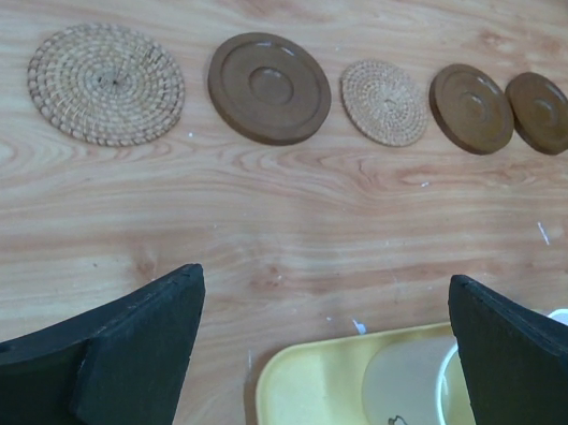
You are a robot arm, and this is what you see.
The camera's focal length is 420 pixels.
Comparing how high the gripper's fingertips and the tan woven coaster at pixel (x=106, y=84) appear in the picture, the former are lower.
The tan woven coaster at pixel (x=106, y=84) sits 26.8 centimetres from the gripper's fingertips.
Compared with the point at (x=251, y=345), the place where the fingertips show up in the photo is higher.
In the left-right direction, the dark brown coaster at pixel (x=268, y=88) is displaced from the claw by 5.6 centimetres to the left.
